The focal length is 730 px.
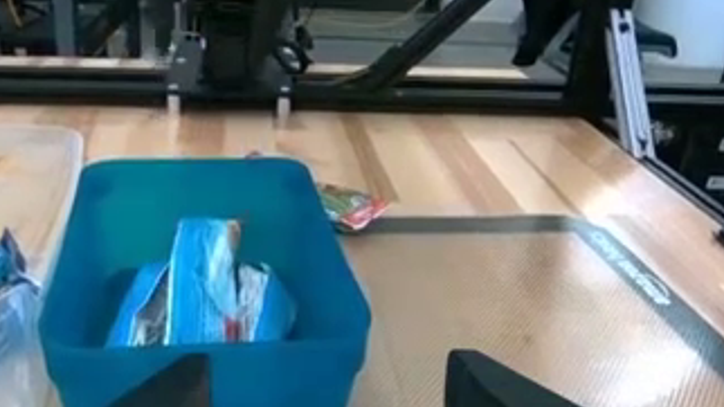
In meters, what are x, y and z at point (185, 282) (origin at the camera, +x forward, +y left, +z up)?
(0.329, 0.082, -0.036)

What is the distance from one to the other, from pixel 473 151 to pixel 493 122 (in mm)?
92

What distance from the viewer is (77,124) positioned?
0.65 m

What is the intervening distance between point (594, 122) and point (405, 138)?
0.21m

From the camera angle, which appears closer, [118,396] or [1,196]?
[118,396]

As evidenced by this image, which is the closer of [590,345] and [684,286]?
[590,345]

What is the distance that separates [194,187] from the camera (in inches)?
16.17

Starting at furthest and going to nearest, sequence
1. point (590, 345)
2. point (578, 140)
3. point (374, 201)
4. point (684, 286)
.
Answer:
1. point (578, 140)
2. point (374, 201)
3. point (684, 286)
4. point (590, 345)

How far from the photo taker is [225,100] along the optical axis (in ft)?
2.40

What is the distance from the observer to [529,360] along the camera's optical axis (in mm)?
381

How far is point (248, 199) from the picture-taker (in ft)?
1.38

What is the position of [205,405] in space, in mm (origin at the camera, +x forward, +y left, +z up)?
(94, 21, -27)

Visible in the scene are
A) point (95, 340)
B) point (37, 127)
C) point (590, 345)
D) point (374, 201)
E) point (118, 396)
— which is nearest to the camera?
point (118, 396)

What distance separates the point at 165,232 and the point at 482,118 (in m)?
0.43

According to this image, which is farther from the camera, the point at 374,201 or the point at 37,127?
the point at 37,127

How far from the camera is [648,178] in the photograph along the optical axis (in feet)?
2.09

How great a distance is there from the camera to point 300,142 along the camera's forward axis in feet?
2.13

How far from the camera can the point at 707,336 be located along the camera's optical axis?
422 mm

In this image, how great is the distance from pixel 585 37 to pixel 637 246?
1.035ft

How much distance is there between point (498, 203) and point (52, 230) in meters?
0.32

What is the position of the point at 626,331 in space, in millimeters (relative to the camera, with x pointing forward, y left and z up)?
(418, -144, -72)

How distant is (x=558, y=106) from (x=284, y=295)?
50.4cm

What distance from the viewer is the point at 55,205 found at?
491mm
